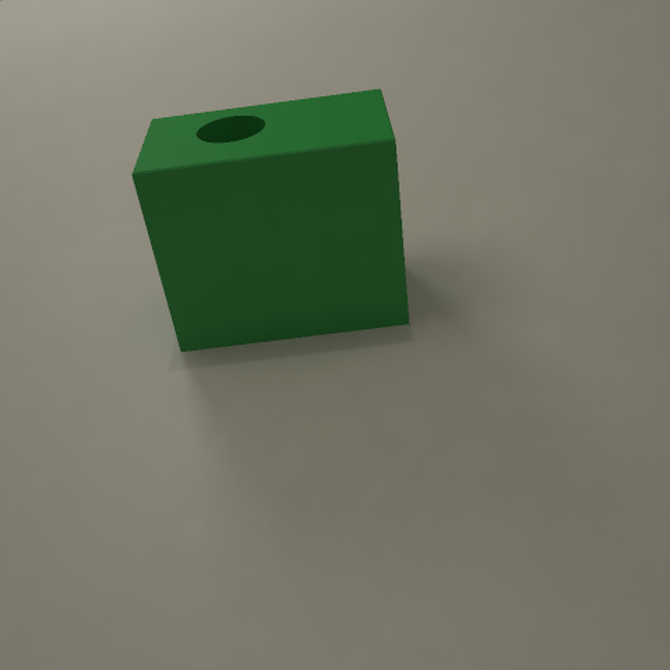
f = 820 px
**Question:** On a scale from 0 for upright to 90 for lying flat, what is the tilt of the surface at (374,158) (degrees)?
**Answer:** 0°.

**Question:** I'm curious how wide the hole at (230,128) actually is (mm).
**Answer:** 21 millimetres.

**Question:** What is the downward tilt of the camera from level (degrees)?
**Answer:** 35°.

